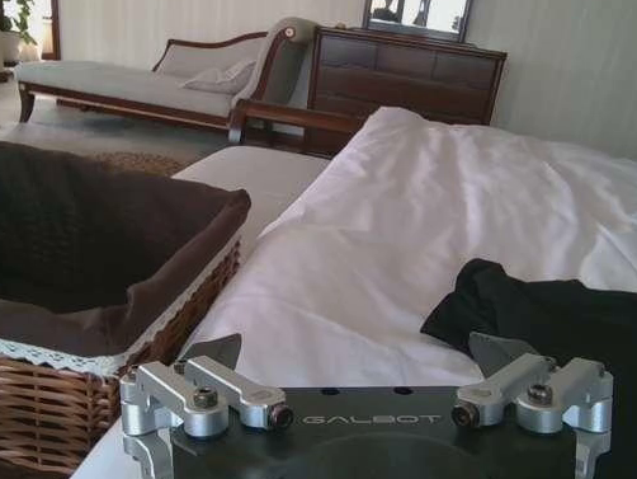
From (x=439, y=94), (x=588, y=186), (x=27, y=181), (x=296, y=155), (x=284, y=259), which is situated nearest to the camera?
(x=284, y=259)

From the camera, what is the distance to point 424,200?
0.785 metres

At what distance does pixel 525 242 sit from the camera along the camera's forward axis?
70.0 centimetres

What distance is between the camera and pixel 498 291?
490 mm

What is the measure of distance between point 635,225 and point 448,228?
37.6 cm

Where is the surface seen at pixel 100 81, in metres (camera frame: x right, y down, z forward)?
(-1.322, -0.957, 3.033)

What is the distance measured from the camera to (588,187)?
3.444 feet

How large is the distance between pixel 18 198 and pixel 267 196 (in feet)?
2.177

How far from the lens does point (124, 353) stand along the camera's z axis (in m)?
0.350

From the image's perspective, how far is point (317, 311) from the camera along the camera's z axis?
0.406 metres

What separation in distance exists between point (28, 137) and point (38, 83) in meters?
0.415

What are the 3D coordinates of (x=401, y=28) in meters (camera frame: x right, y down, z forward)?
(0.543, -1.377, 3.219)

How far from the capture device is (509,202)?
0.830 m

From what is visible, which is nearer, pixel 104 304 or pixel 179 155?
pixel 104 304

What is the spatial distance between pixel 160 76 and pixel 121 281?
2.882 metres

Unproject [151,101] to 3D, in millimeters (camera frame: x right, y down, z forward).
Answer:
(-997, -829, 2990)

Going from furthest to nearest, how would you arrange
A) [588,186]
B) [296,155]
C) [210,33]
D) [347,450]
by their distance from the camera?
[210,33]
[296,155]
[588,186]
[347,450]

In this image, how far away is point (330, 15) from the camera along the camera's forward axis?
3.298m

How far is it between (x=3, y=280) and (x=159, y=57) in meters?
3.324

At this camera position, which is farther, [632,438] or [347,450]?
[632,438]

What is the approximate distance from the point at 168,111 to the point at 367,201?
259.5 centimetres

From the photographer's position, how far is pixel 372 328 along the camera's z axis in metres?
0.418

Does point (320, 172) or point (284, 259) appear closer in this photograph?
point (284, 259)
